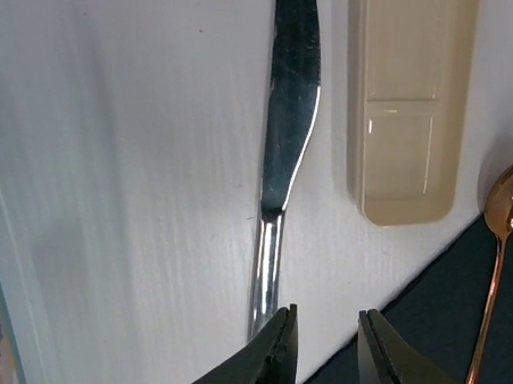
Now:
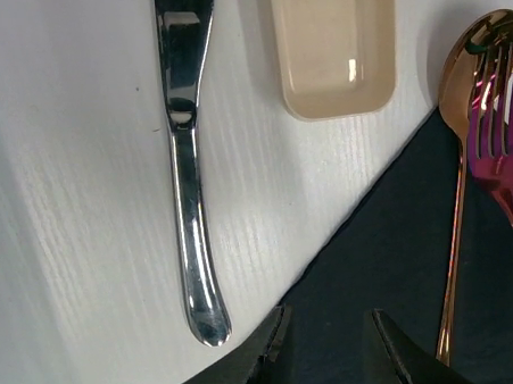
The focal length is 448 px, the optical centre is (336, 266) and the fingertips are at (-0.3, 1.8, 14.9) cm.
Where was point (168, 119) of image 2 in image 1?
[261, 208]
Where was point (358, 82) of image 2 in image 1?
[421, 193]
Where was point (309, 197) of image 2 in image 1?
[364, 284]
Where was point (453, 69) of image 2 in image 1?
[501, 188]
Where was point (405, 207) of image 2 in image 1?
[445, 293]
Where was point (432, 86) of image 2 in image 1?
[481, 200]
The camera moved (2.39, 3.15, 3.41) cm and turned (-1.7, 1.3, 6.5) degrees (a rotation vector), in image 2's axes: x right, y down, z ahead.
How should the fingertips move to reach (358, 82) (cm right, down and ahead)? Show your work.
In image 1: (421, 193)
Lens distortion: small
Corrected for the turn = (421, 193) rotated by (1.7, -1.3, -6.5) degrees = (401, 171)
Disparity in y = 171 - 82 = 89 px
Pixels from centre = 171 - 266 = -95 px
Depth = (focal length * move down - pixels from centre * move ahead) / disparity = (448 * 3.15 - (-95) * 3.41) / 89 = (1411.2 - (-323.95)) / 89 = 1735.15 / 89 = 19.5 cm
Right of the camera = (x - centre x) * depth / focal length = (358 - 336) * 19.5 / 448 = 1.0 cm
Down from the camera = (y - centre y) * depth / focal length = (82 - 266) * 19.5 / 448 = -8.0 cm
Offset = (right, down, depth) - fingertips = (1.0, -8.0, 19.5) - (-0.3, 1.8, 14.9) = (1.3, -9.8, 4.6) cm
Between the fingers? no
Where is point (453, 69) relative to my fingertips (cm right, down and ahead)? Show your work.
In image 1: (501, 188)
Lens distortion: small
Corrected for the turn = (501, 188) rotated by (1.7, -1.3, -6.5) degrees = (480, 157)
Disparity in y = 157 - 69 = 88 px
Pixels from centre = 157 - 266 = -109 px
Depth = (focal length * move down - pixels from centre * move ahead) / disparity = (448 * 3.15 - (-109) * 3.41) / 88 = (1411.2 - (-371.69)) / 88 = 1782.89 / 88 = 20.3 cm
Right of the camera = (x - centre x) * depth / focal length = (453 - 336) * 20.3 / 448 = 5.3 cm
Down from the camera = (y - centre y) * depth / focal length = (69 - 266) * 20.3 / 448 = -8.9 cm
Offset = (right, down, depth) - fingertips = (5.3, -8.9, 20.3) - (-0.3, 1.8, 14.9) = (5.6, -10.7, 5.4) cm
Between the fingers? no
